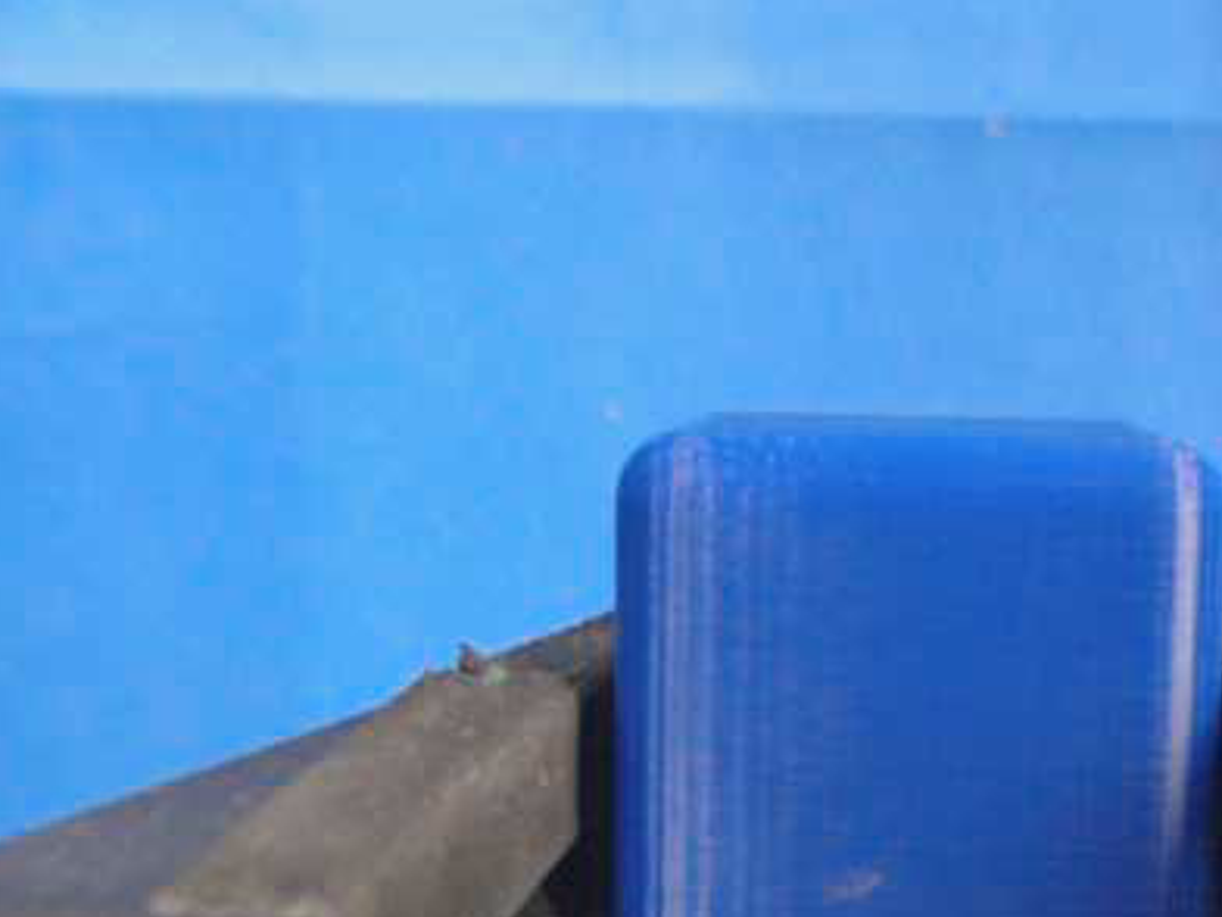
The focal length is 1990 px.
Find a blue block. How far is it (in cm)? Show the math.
Position in the image: (918, 768)
Edges: (616, 720), (1221, 735)
Size in the image = √((1221 − 616)² + (735 − 720)²) = 605 px
Real size ≈ 4.0 cm
Distance from the camera = focal length × real size ÷ size in the image = 1990 × 4.0 ÷ 605 = 13.2 cm
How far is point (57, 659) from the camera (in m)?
0.298
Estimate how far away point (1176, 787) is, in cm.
12.9
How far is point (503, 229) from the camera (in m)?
0.297
